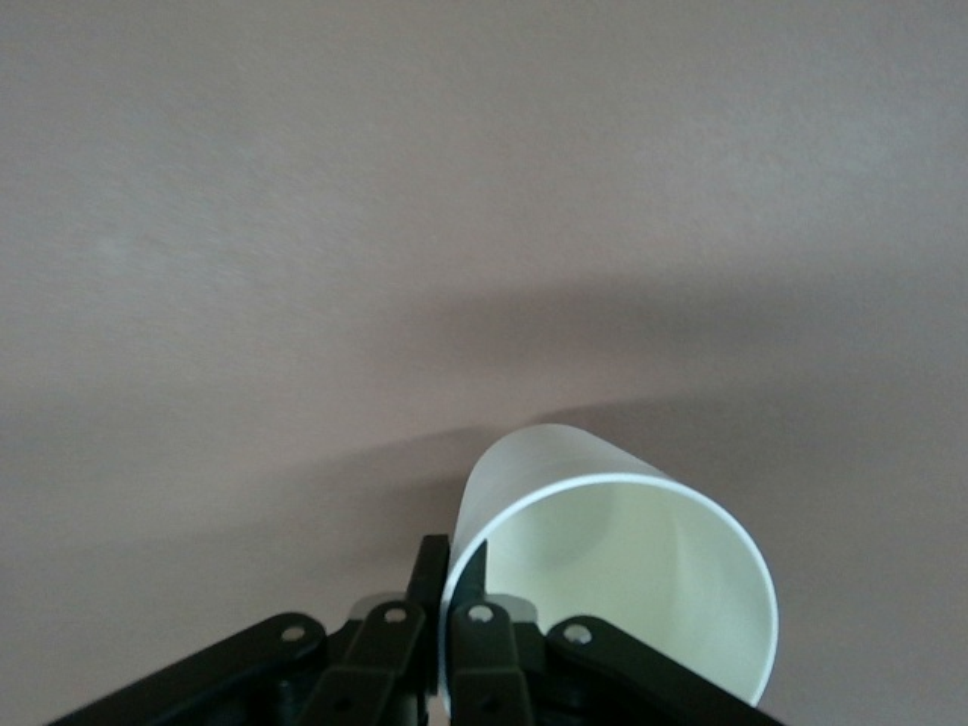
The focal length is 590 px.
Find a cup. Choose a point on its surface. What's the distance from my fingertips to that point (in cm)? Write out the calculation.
Where the fingertips would meet: pixel (452, 591), depth ≈ 16.4 cm
Cup: pixel (620, 583), depth ≈ 19.6 cm
Ahead = object depth - fingertip depth = 19.6 - 16.4 = 3.2 cm
Right of the fingertips ≈ 5.5 cm
Down from the fingertips ≈ 0.9 cm
Distance = sqrt(ahead^2 + right^2 + down^2) = sqrt(3.2^2 + 5.5^2 + 0.9^2) = 6.4 cm
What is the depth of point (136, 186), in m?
0.211
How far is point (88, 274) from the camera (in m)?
0.214
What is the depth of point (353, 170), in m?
0.216
